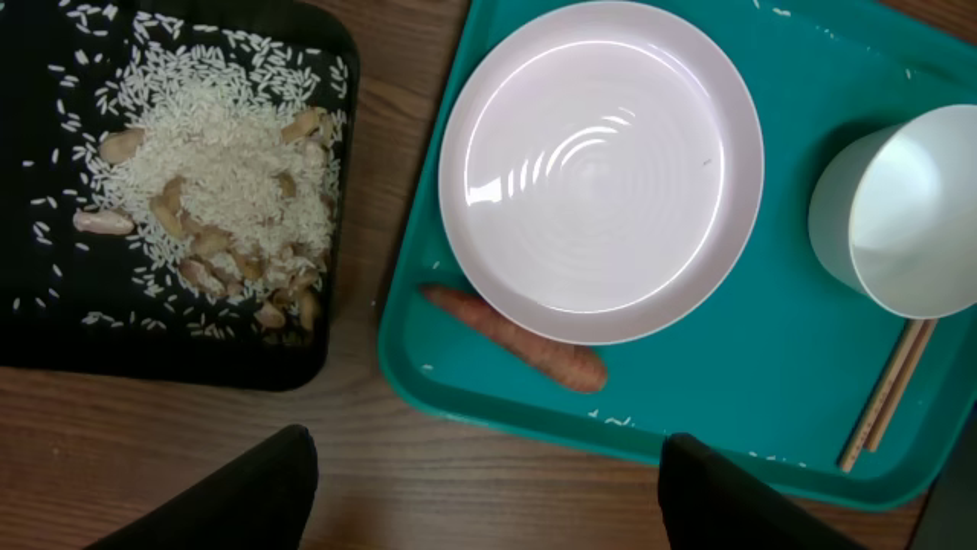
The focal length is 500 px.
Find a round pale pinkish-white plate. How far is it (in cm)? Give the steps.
Location: (602, 167)
Edges: (440, 172), (762, 172)
Size in pixels = 762 - 440 = 322 px
Physical size ≈ 18.6 cm
Depth = focal length * physical size / size in pixels = 500 * 18.6 / 322 = 28.9 cm
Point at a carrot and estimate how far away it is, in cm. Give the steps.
Location: (568, 361)
Edges: (419, 289), (605, 382)
Size in pixels = sqrt((605 - 419)^2 + (382 - 289)^2) = 208 px
Physical size ≈ 12.3 cm
Depth = focal length * physical size / size in pixels = 500 * 12.3 / 208 = 29.6 cm
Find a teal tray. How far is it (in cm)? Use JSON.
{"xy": [754, 376], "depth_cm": 33.4}
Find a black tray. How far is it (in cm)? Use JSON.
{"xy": [49, 342], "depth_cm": 26.5}
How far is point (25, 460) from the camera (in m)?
0.284
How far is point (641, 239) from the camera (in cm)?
30.0
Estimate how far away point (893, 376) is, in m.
0.346
